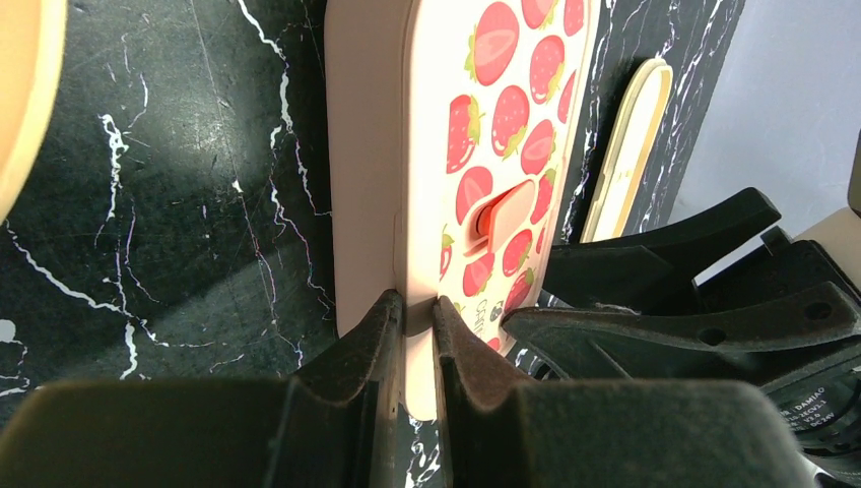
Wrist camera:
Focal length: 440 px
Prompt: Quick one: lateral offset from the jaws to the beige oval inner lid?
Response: left 6.5 centimeters

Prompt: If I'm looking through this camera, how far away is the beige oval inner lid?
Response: 7.4 centimeters

